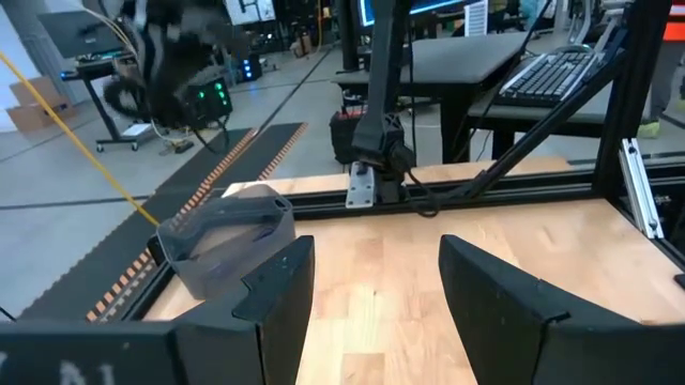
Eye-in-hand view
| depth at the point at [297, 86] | 209 inches |
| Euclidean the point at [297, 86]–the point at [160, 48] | 207 inches |
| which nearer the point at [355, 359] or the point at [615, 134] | The point at [355, 359] |
